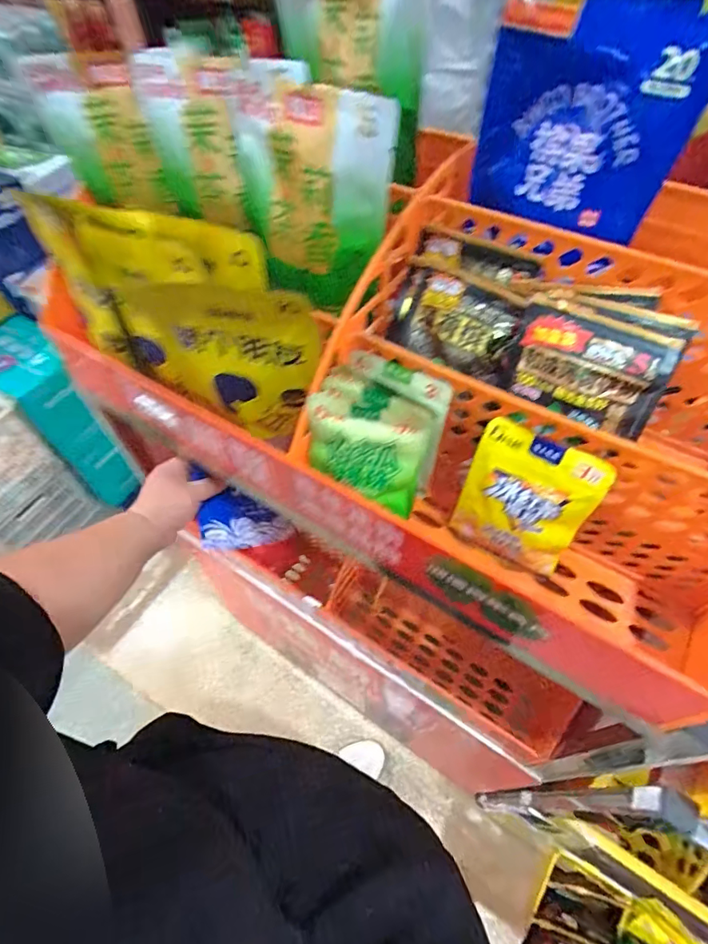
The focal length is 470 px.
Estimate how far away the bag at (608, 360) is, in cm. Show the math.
Edges: (521, 328), (666, 389)
Real span ≈ 11.6 cm
Apparent span = √((666 - 521)² + (389 - 328)²) = 157 px
Depth = focal length · real span / apparent span = 470 · 11.6 / 157 = 34.7 cm
